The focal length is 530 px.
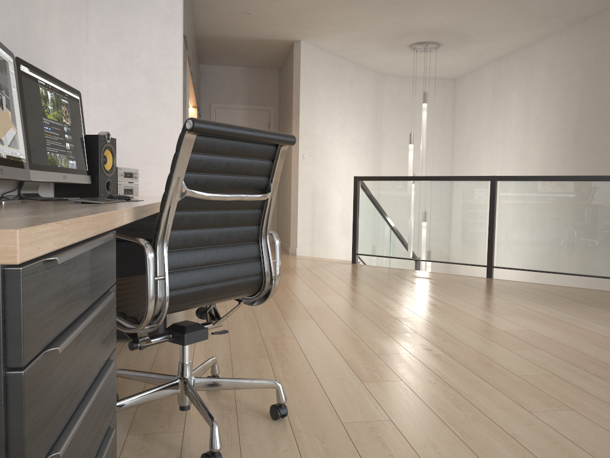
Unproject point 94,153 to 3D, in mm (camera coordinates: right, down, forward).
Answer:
(-1080, -387, 2710)

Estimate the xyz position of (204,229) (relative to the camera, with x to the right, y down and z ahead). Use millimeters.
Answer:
(-309, 1, 1625)

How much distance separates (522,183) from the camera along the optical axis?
197 inches

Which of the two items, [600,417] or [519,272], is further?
[519,272]

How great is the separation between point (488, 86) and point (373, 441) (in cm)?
693

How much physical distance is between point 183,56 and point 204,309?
7.72 feet

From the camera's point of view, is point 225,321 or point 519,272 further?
point 519,272

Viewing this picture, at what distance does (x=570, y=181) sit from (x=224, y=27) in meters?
4.07

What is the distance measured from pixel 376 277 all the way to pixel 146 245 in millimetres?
3848

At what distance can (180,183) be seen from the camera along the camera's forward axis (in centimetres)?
146

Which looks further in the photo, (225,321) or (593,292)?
(593,292)

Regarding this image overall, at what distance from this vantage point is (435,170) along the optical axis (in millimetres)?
8697

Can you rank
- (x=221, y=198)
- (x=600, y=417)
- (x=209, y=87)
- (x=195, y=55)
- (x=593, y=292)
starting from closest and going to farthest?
(x=221, y=198) < (x=600, y=417) < (x=593, y=292) < (x=195, y=55) < (x=209, y=87)

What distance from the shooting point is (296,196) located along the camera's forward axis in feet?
22.1

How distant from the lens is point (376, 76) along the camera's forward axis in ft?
27.1

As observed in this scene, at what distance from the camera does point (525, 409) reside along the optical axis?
1997mm

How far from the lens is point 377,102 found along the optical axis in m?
8.32

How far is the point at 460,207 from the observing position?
5355 mm

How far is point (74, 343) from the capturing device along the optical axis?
2.88 ft

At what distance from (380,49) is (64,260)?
6752mm

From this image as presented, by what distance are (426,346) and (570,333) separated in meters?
0.99

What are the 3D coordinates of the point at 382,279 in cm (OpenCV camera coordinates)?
(72, 48, 496)

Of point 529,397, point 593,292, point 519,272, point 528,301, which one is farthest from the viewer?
point 519,272
